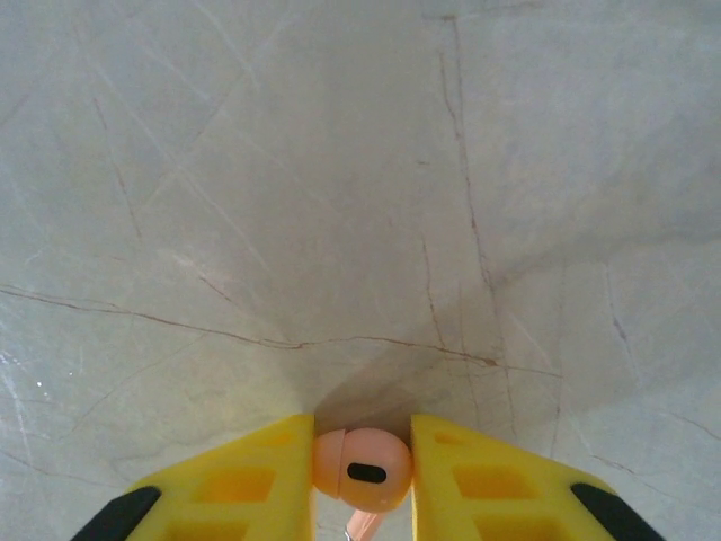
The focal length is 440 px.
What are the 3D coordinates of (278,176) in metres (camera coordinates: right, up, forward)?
(-0.012, 0.015, 0.069)

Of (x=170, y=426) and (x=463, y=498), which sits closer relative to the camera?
(x=463, y=498)

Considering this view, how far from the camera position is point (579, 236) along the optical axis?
72 millimetres

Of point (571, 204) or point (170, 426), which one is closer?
point (571, 204)

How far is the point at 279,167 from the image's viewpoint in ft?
0.224

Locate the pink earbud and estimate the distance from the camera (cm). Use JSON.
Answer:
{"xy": [363, 468], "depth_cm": 8.3}

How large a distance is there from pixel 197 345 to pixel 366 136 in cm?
5.1

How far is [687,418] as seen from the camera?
0.089m

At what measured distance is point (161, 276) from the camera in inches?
3.08

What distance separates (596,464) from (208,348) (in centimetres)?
8.6

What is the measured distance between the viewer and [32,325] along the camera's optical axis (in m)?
0.084

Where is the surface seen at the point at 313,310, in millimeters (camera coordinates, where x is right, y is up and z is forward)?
(-7, -7, 80)

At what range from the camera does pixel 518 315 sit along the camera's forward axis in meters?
0.079

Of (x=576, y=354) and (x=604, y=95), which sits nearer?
(x=604, y=95)

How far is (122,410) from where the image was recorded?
9.4cm

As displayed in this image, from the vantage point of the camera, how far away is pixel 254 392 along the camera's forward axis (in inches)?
3.53

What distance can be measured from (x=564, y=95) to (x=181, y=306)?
0.234ft
